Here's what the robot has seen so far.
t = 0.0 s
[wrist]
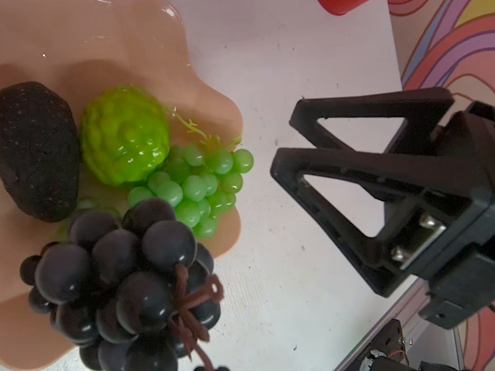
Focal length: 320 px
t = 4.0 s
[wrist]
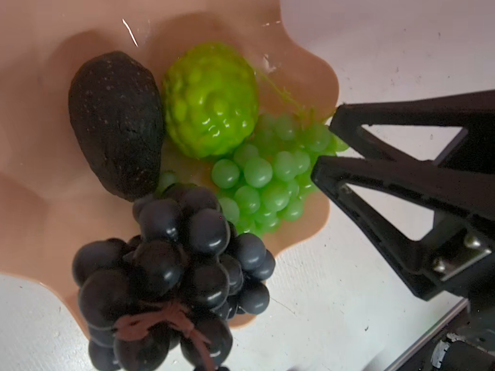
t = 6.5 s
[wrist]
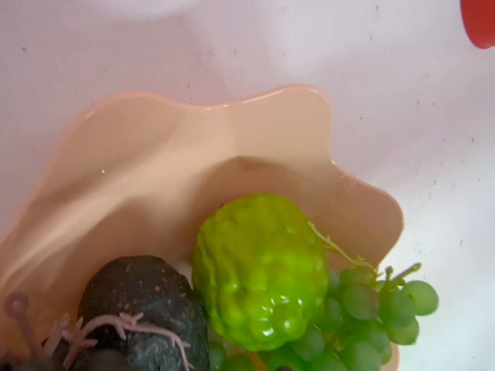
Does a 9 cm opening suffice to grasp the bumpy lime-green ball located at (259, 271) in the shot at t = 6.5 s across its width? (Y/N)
Y
